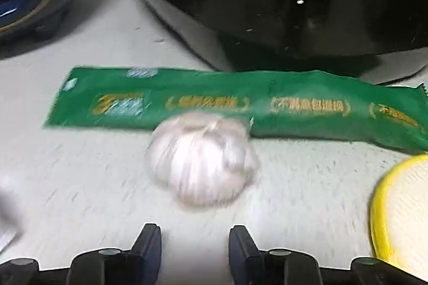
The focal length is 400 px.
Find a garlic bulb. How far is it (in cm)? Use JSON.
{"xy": [200, 158], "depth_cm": 18.1}
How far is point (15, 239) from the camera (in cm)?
17.4
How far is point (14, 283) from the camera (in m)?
0.08
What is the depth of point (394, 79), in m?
0.29
